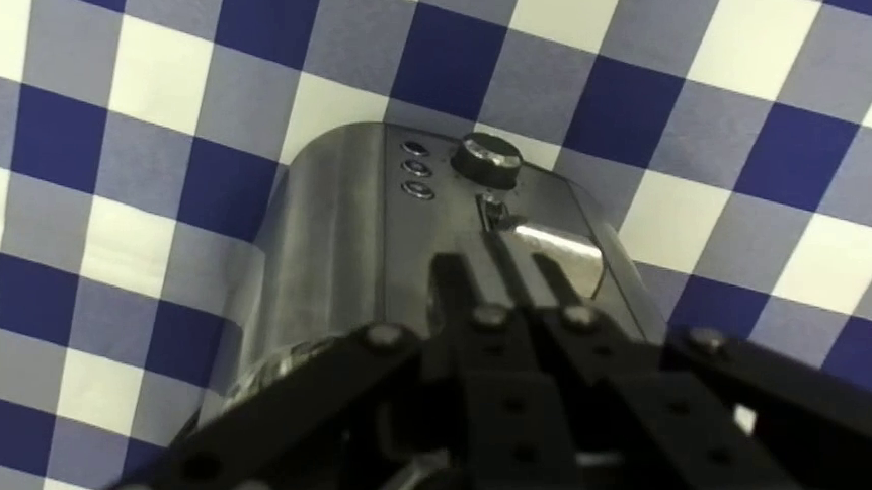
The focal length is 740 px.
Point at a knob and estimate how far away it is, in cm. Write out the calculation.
Location: (486, 158)
Endpoints: (459, 145), (516, 174)
Size in pixels = √((516 - 459)² + (174 - 145)²) = 64 px
Physical size ≈ 2.4 cm
Distance = focal length · physical size / size in pixels = 740 · 2.4 / 64 = 27.8 cm
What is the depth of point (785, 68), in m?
0.315
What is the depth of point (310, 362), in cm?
11.3
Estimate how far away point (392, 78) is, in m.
0.325
